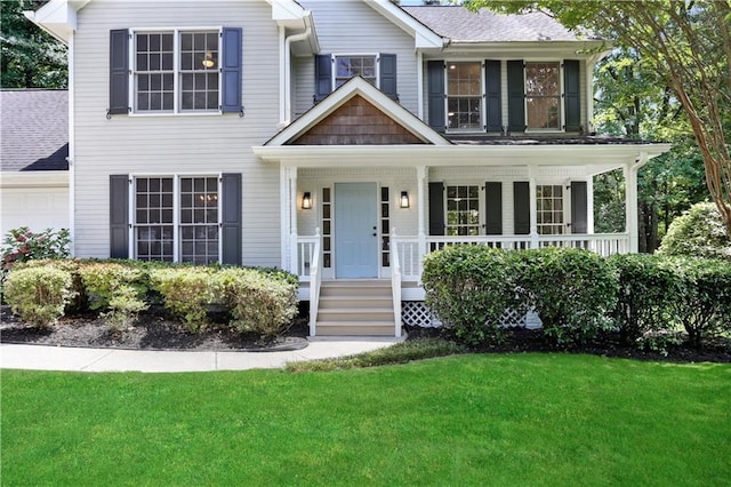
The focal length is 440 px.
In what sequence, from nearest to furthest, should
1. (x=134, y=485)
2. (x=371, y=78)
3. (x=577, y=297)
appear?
(x=134, y=485)
(x=577, y=297)
(x=371, y=78)

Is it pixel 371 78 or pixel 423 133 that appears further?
pixel 371 78

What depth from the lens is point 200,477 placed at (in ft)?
10.2

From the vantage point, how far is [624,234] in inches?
331

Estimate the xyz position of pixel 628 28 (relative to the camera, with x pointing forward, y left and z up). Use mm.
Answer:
(7051, -4180, 3418)

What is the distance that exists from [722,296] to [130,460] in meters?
7.67

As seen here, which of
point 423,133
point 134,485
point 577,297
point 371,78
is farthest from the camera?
point 371,78

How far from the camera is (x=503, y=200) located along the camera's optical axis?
1033 centimetres

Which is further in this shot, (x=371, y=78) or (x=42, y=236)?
(x=371, y=78)

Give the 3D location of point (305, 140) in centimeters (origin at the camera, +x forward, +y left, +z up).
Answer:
(864, 117, 201)

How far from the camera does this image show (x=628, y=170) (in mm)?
8773

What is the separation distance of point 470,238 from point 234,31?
6232 mm

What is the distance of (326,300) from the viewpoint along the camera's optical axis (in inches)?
320

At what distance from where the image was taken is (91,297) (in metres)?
8.41

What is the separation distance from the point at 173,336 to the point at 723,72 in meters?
10.5

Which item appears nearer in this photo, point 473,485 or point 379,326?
point 473,485

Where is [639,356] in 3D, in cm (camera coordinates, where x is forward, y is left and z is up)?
(618, -380, -156)

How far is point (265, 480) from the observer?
3.06 meters

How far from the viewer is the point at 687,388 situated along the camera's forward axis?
15.9ft

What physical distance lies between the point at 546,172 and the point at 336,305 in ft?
19.6

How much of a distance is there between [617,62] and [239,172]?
10535mm

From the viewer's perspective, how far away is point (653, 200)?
17938 millimetres

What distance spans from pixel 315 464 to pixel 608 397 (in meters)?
3.10
